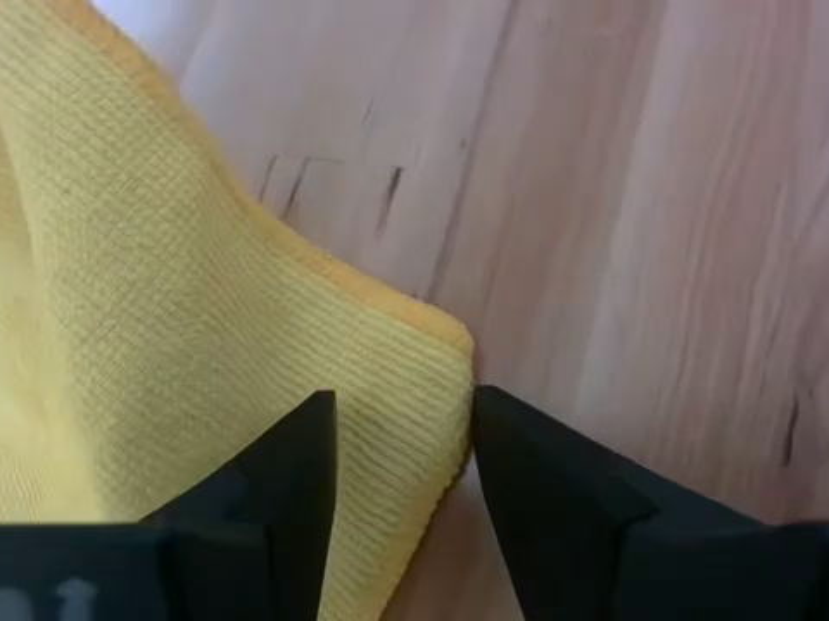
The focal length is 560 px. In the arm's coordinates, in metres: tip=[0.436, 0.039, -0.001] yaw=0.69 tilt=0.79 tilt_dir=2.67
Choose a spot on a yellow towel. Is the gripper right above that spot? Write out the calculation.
Yellow towel: pixel (71, 321)
Spot straight below the gripper: (402, 414)
Gap right in the image: about -0.052 m
Gap up in the image: about 0.014 m
Image right, in the arm's axes = (cos(yaw), sin(yaw)) = (cos(0.69), sin(0.69)) = (0.771, 0.637)
Image up, in the arm's axes = (-sin(yaw), cos(yaw)) = (-0.637, 0.771)
Move = gap right * image right + gap up * image up = -0.052 * (0.771, 0.637) + 0.014 * (-0.637, 0.771) = (-0.049, -0.022) m
New position = tip + move = (0.436, 0.039) + (-0.049, -0.022) = (0.387, 0.017) m
Distance to move = sqrt((-0.049)^2 + (-0.022)^2) = 0.054 m
Lined up (within 0.02 m)? 0.054 >= 0.02, so no
